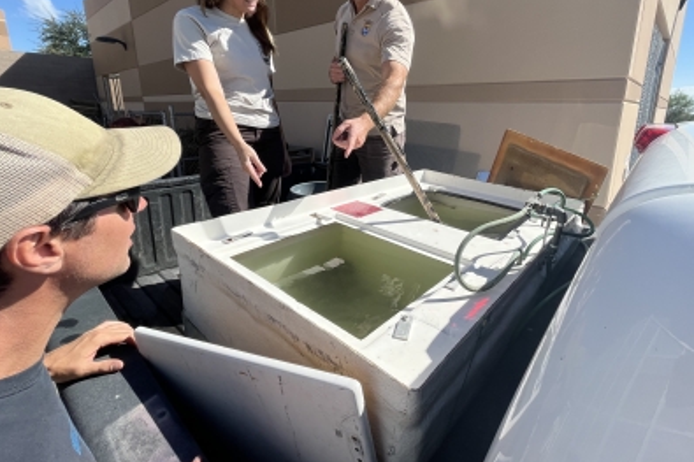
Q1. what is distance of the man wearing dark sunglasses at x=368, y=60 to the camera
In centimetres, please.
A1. 175cm

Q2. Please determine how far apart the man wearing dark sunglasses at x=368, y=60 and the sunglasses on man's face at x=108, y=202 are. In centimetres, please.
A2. 120cm

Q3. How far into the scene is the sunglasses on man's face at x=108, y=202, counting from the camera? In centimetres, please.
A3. 75cm

